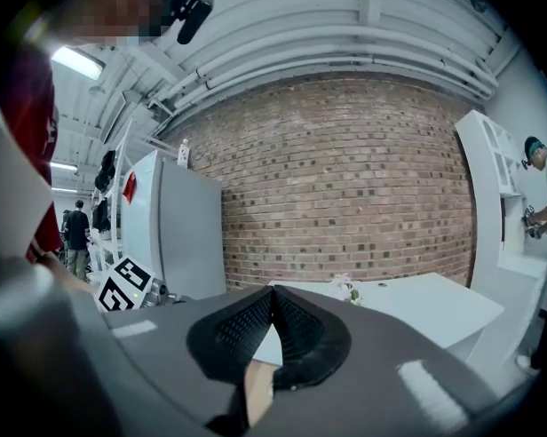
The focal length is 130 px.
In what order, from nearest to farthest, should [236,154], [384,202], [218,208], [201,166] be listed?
[384,202] < [218,208] < [236,154] < [201,166]

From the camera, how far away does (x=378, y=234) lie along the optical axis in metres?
0.716

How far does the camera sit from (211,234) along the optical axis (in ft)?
2.807

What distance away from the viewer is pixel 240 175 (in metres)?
1.015

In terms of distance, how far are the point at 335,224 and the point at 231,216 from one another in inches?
29.89

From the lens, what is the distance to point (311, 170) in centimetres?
85.5

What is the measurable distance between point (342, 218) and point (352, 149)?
480 millimetres

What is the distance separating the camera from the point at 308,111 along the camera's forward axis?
2.836 feet

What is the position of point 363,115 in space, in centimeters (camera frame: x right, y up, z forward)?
(66.8, 77.1, 73.7)

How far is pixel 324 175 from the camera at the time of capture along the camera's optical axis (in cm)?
82.9

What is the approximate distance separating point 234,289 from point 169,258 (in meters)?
0.639

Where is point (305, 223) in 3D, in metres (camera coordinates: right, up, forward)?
(0.206, -0.032, 0.861)

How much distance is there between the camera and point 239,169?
1.021 metres

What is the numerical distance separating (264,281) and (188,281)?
517 millimetres

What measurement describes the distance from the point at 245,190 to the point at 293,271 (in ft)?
2.246

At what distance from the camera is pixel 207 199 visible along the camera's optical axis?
828 mm

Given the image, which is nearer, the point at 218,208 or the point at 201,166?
the point at 218,208

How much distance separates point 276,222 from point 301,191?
0.270 meters

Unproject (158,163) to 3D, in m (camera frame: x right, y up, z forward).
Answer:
(-0.534, 0.256, 0.485)

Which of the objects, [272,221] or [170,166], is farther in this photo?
[272,221]

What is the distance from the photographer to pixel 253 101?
3.333ft

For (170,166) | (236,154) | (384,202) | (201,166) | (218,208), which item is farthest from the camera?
(201,166)

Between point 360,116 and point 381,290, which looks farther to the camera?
point 360,116
